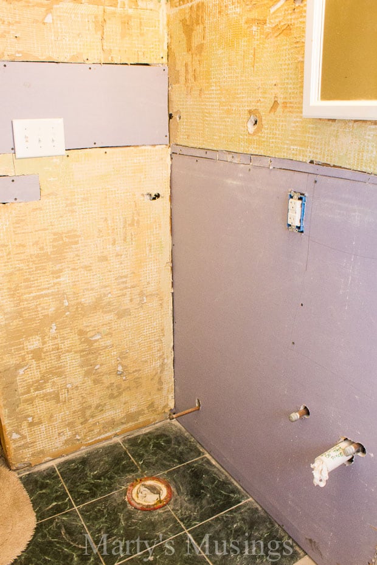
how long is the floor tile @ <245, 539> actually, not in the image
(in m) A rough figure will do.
0.37 metres
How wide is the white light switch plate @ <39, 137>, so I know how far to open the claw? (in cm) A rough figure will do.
16 centimetres
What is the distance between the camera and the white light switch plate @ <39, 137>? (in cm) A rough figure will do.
261 centimetres
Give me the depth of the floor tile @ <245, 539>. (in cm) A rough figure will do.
259 centimetres
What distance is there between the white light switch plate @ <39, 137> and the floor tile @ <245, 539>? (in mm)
1467 millimetres
